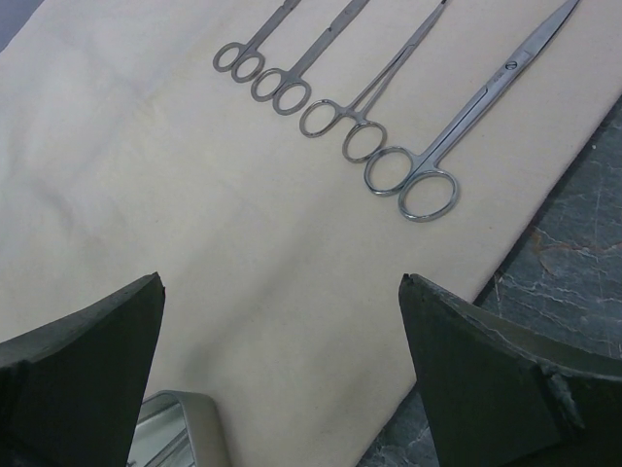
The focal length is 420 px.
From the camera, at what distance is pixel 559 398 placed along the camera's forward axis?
0.066m

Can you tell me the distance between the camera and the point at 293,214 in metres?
0.251

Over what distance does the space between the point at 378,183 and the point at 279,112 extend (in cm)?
9.4

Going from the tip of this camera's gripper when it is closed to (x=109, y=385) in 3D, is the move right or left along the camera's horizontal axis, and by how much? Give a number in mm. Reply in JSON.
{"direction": "left", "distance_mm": 39}

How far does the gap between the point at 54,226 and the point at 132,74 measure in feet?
0.502

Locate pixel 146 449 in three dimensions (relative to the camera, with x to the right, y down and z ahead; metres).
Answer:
(-0.091, 0.119, 0.225)

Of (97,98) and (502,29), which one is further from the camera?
(97,98)

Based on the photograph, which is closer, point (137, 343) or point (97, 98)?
point (137, 343)

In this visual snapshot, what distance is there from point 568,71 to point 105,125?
1.116ft

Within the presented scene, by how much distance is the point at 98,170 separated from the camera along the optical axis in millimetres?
336

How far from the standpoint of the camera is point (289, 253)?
0.793 ft

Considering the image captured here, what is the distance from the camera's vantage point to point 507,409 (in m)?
0.080

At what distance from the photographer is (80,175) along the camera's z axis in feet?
1.124

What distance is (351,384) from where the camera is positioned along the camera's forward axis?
202 mm

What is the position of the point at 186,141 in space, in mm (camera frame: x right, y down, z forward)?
(-94, -69, 311)

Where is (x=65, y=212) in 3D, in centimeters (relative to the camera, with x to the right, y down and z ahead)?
(-20.1, -1.7, 33.0)

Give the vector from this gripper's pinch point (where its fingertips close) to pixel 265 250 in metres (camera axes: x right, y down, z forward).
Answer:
(-0.016, -0.007, 0.099)

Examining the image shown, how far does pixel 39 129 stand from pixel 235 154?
245mm

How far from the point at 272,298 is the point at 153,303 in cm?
10.5

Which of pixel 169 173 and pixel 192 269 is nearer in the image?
pixel 192 269

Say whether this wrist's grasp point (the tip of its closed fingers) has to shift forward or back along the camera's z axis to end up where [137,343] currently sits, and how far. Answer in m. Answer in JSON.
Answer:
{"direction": "back", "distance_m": 0.030}

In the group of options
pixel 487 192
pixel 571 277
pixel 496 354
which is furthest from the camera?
pixel 487 192

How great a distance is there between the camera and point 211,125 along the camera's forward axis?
308 mm

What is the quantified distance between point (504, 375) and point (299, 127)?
0.721ft

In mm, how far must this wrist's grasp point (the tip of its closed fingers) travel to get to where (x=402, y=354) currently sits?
83

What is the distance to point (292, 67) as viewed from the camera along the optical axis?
300 mm

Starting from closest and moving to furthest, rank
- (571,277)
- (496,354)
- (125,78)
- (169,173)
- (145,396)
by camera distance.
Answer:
(496,354), (571,277), (145,396), (169,173), (125,78)
